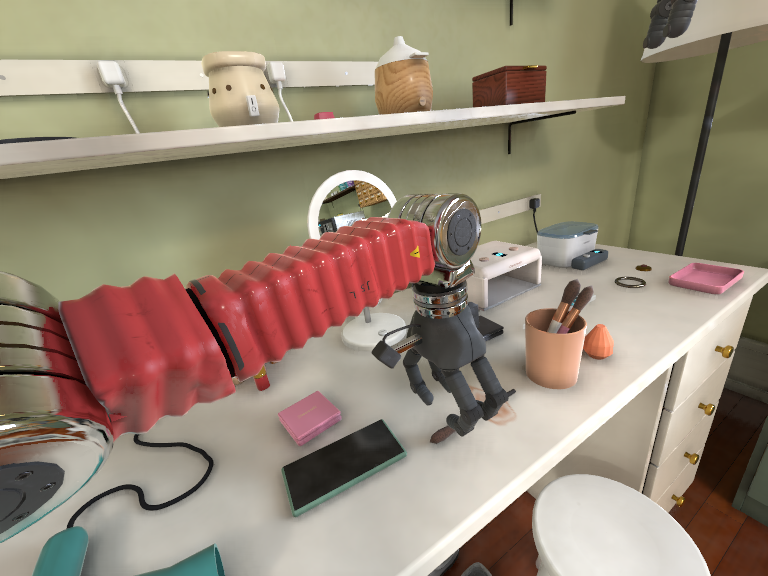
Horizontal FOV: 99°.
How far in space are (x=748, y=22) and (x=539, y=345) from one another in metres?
1.022

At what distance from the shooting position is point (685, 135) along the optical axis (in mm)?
1301

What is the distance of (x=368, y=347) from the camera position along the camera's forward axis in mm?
641

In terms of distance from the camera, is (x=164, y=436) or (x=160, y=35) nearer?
(x=164, y=436)

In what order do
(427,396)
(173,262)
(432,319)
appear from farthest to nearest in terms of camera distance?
(173,262)
(427,396)
(432,319)

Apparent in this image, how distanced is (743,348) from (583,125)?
3.676 ft

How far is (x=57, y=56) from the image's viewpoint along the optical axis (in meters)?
0.496

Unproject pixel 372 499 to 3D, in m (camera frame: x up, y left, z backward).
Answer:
(-0.235, 0.013, -0.365)

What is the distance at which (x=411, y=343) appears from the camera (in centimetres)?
35.2

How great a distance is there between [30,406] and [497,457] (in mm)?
413

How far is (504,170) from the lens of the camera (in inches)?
40.85

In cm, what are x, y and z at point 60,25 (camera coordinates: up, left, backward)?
(39.1, 48.2, -48.9)

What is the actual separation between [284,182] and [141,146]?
0.334 m

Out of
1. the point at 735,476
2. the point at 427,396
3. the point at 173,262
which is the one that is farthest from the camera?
the point at 735,476

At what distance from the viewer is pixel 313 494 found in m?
0.369

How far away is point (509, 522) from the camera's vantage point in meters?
1.030

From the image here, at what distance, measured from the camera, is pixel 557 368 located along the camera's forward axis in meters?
0.468

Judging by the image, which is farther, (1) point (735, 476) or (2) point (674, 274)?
(1) point (735, 476)

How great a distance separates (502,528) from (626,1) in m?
1.790

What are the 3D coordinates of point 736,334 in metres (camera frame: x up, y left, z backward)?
(-0.110, -0.832, -0.776)

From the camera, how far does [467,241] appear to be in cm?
31.3

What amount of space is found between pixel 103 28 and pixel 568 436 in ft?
2.939
